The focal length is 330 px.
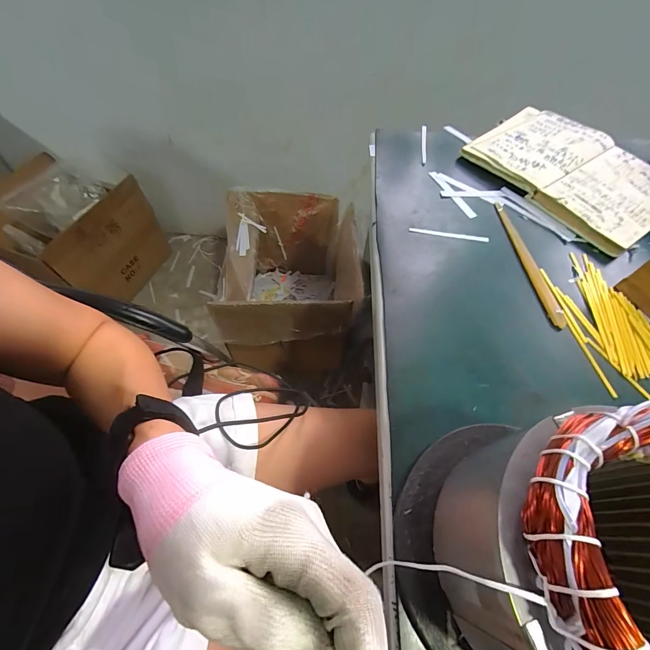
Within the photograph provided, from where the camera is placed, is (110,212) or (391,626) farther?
(110,212)

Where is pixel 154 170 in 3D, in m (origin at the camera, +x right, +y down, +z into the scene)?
(-0.591, -0.537, 1.149)

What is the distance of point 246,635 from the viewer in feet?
0.401

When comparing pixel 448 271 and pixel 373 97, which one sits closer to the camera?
pixel 448 271

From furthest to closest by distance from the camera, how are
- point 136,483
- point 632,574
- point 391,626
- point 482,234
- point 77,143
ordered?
point 77,143, point 482,234, point 391,626, point 632,574, point 136,483

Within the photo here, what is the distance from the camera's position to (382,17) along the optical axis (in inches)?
18.75

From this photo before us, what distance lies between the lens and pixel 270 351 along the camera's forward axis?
3.181 feet

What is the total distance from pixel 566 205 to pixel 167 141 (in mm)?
1073

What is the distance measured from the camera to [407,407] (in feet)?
1.108

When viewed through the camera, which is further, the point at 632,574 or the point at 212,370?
the point at 212,370

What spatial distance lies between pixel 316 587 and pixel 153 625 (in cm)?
37.0

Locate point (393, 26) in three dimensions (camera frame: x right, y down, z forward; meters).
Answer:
(0.104, -0.457, 0.507)

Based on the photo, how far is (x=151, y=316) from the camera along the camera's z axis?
503 mm

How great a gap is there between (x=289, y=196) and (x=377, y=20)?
19.58 inches

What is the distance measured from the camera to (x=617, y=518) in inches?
9.10

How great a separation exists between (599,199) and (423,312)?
1.106 ft

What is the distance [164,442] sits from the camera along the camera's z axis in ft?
0.612

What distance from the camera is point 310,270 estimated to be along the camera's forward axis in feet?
3.787

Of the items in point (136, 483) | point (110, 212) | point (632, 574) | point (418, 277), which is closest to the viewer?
point (136, 483)

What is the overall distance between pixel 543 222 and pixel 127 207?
108.2 centimetres

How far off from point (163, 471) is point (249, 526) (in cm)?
6.1

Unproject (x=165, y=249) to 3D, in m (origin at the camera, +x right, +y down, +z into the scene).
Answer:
(-0.574, -0.272, 1.188)

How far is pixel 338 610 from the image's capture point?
116 millimetres
